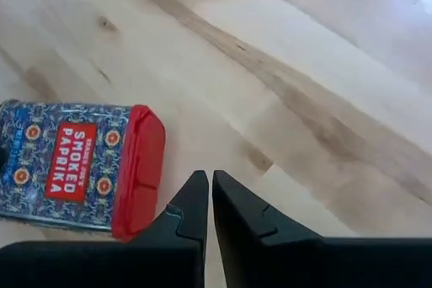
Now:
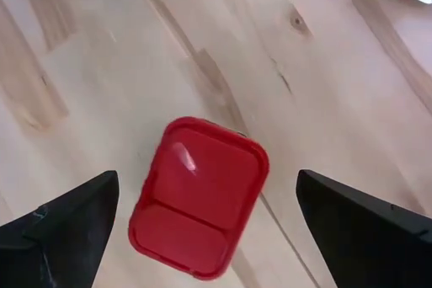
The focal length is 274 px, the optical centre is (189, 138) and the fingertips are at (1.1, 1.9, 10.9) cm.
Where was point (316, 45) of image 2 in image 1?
[125, 38]
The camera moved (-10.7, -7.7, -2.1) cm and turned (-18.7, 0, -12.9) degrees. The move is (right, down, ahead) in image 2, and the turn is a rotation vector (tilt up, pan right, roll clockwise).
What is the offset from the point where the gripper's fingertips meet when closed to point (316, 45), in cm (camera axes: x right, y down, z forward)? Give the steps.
In image 1: (125, 38)
Lens distortion: small
Without the rotation = (125, 38) rotated by (18.7, 0, 12.9) degrees = (152, -97)
Disparity in x = 152 - 316 = -164 px
Pixels from centre = 152 - 189 = -37 px
Depth = (focal length * move right - pixels from centre * move ahead) / disparity = (274 * (-10.7) - (-37) * (-2.1)) / (-164) = (-2931.8 - 77.7) / (-164) = -3009.5 / (-164) = 18.4 cm
Right of the camera = (x - centre x) * depth / focal length = (316 - 189) * 18.4 / 274 = 8.5 cm
Down from the camera = (y - centre y) * depth / focal length = (45 - 138) * 18.4 / 274 = -6.2 cm
Offset = (right, down, depth) - fingertips = (8.5, -6.2, 18.4) - (1.1, 1.9, 10.9) = (7.4, -8.1, 7.5) cm
If I closed now, would that point be between the fingertips? no
